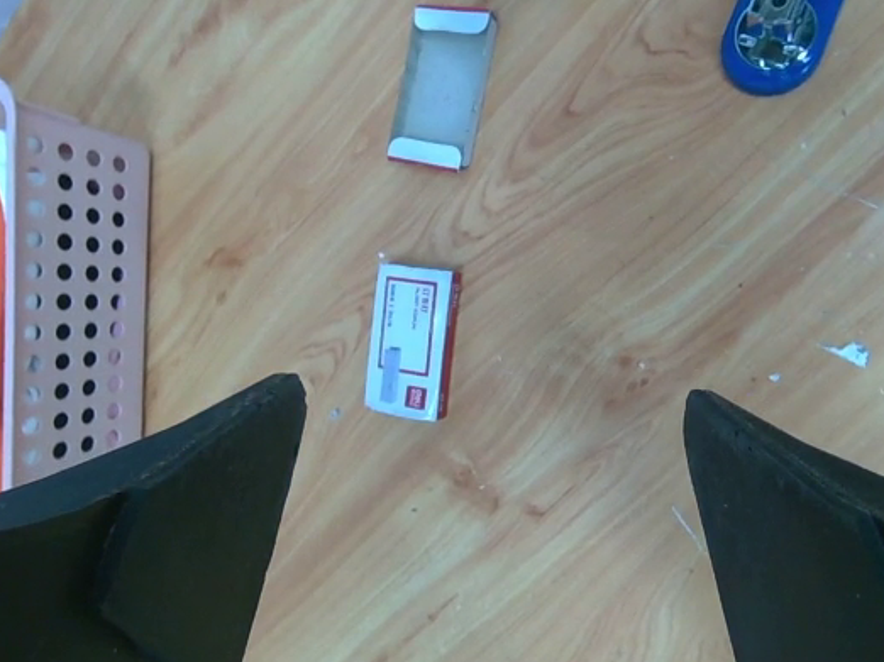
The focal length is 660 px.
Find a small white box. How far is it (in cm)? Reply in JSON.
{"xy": [417, 300], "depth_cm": 29.8}
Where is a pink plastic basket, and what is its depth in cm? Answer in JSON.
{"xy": [73, 180], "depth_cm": 32.9}
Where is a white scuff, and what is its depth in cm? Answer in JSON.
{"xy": [857, 354], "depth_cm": 24.5}
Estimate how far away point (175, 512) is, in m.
0.092
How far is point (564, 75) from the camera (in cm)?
28.7
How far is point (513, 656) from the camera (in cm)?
29.8
